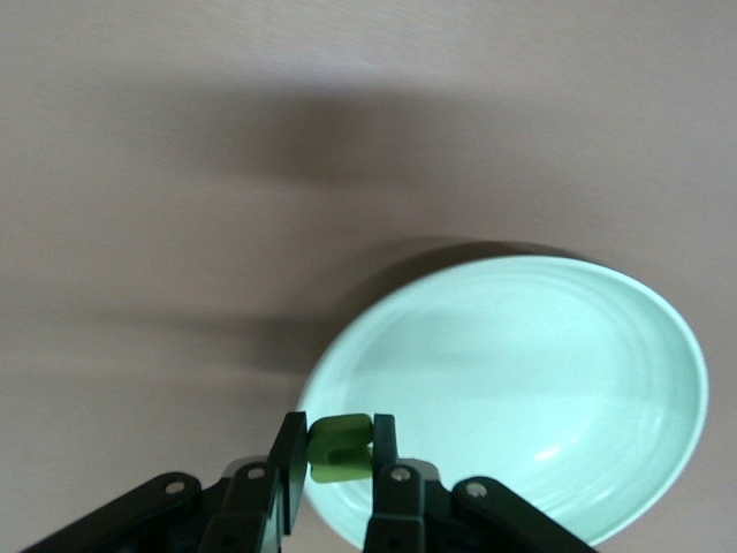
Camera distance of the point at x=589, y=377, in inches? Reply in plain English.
The camera sees the point at x=589, y=377 at a depth of 9.0 inches.

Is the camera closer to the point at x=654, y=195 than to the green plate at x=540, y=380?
Yes

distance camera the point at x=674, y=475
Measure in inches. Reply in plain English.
The distance between the lens and the point at x=674, y=475 is 9.0 inches.

